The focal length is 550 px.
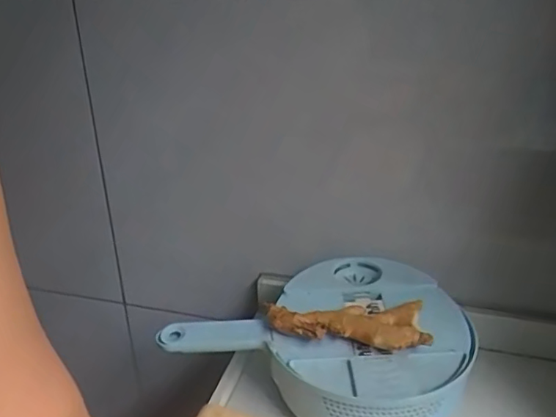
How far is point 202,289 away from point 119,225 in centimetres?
13.4

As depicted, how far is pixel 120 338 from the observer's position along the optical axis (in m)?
0.78

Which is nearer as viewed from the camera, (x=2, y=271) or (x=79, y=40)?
(x=2, y=271)

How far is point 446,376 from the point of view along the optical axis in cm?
47.1

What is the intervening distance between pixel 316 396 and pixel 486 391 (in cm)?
19.8

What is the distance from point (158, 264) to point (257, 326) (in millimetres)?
235

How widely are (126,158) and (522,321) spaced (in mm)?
483

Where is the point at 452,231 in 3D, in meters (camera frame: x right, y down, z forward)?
(0.263, 0.035, 0.831)

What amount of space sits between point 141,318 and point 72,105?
0.30 meters

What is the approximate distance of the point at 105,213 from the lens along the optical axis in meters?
0.70

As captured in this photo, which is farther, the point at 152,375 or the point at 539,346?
the point at 152,375

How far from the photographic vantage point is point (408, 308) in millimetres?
513

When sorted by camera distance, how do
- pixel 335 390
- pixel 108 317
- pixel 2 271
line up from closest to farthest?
pixel 2 271
pixel 335 390
pixel 108 317

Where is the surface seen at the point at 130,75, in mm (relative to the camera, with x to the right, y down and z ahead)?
(-159, -144, 592)

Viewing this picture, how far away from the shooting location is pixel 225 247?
662mm

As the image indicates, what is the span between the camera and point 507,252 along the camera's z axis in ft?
2.67

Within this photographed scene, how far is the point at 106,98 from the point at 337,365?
0.39 metres

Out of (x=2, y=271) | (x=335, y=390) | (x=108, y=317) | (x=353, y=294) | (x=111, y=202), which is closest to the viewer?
(x=2, y=271)

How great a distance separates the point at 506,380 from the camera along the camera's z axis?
0.57 metres

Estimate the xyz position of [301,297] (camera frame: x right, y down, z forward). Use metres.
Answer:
(0.025, 0.092, 0.566)

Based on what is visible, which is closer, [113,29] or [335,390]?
[335,390]

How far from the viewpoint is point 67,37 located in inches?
24.14

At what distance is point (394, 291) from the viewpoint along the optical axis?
1.874 feet
